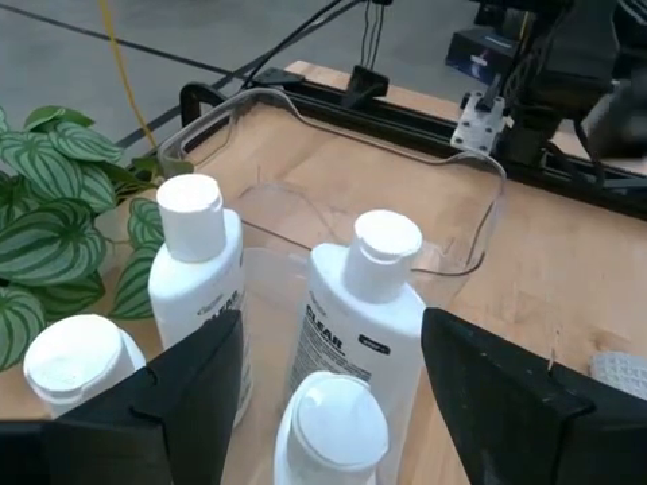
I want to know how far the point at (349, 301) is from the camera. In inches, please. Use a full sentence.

The camera sees the point at (349, 301) at a depth of 7.2 inches.

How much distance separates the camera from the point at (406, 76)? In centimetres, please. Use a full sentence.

From where the picture was taken, the point at (406, 76) is about 300.8 centimetres away.

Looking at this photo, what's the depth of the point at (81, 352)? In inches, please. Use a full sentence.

The depth of the point at (81, 352) is 4.6 inches.

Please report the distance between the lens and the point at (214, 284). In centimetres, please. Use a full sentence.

In this image, the depth of the point at (214, 284) is roughly 19.2 centimetres.

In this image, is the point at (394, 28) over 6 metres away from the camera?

no

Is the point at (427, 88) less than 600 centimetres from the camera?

yes

